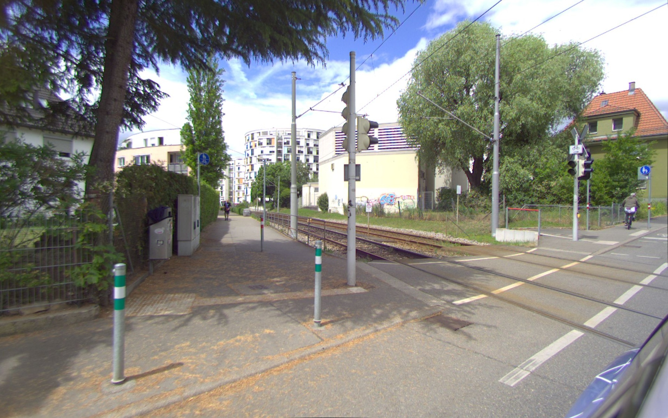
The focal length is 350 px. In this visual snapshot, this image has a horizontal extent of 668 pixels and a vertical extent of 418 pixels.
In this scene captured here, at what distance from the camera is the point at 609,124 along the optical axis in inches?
1337

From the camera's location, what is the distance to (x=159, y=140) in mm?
51606

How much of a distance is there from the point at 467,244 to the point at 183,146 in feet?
129

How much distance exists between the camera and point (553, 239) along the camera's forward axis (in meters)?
12.9

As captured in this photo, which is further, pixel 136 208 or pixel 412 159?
pixel 412 159

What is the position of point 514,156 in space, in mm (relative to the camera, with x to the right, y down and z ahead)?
(15099, -3817, 28165)

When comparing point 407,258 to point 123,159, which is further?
point 123,159

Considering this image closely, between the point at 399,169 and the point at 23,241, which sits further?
the point at 399,169

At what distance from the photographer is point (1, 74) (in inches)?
157

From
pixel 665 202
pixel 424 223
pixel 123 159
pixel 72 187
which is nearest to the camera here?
pixel 72 187

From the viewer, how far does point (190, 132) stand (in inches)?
1546

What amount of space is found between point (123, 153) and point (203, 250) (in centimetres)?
4848

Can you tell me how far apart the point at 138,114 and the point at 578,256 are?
12.1 m

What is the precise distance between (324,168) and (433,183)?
15.7 meters

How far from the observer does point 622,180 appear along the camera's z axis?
72.6 feet

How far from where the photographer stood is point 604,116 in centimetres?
3428

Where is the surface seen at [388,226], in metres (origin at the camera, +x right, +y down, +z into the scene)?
(4.05, 1.47, 23.95)

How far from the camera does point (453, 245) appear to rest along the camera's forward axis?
12153 millimetres

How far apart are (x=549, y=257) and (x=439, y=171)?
27.4 meters

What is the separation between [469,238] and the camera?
54.7 ft

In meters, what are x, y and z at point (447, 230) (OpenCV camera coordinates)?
(6.09, 1.26, 17.76)

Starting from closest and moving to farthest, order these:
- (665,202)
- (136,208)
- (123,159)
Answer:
(136,208) → (665,202) → (123,159)

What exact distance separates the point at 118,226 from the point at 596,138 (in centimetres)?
3702
